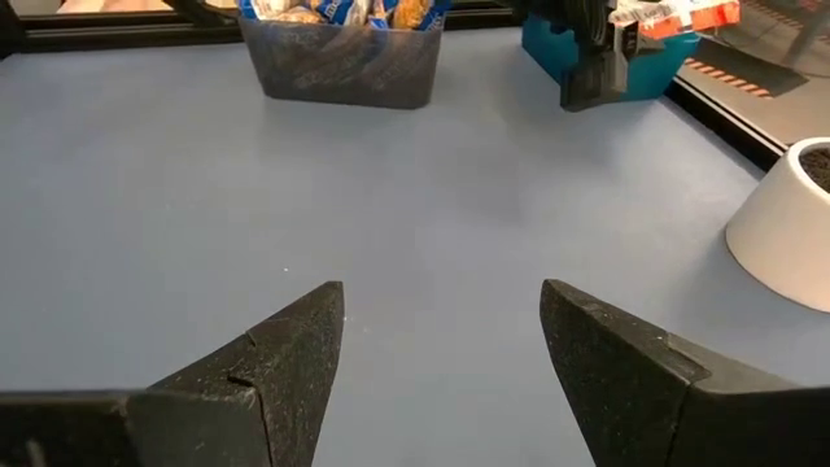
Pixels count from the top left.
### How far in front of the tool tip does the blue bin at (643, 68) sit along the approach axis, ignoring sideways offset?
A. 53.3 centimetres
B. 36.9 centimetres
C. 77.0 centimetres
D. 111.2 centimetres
B

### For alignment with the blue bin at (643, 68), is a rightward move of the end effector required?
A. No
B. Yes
B

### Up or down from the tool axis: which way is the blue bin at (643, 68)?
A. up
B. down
A

